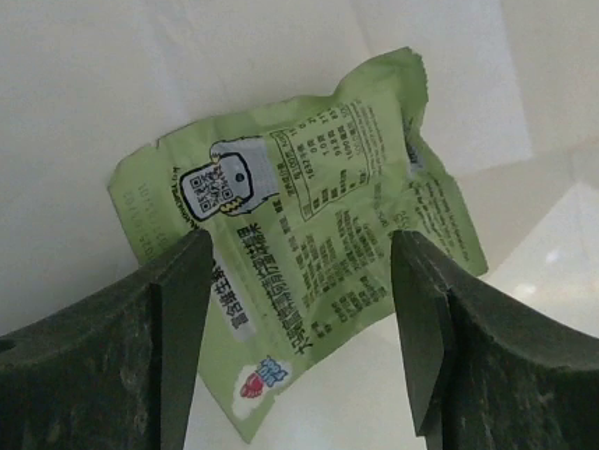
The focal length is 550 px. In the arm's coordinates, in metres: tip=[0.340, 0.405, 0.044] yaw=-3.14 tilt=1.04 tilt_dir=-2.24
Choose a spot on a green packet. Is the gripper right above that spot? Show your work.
Green packet: at (309, 204)
Spot straight below the gripper: (247, 226)
Error right in the image: about 0.022 m
Error up in the image: about 0.004 m
Image right, in the arm's axes = (cos(yaw), sin(yaw)) = (cos(-3.14), sin(-3.14)) = (-1.000, -0.002)
Image up, in the arm's axes = (-sin(yaw), cos(yaw)) = (0.002, -1.000)
Move = error right * image right + error up * image up = 0.022 * (-1.000, -0.002) + 0.004 * (0.002, -1.000) = (-0.022, -0.004) m
Target = tip + move = (0.340, 0.405) + (-0.022, -0.004) = (0.318, 0.401) m
Distance to move = sqrt((-0.022)^2 + (-0.004)^2) = 0.022 m
Lined up (within 0.02 m)? 0.022 >= 0.02, so no
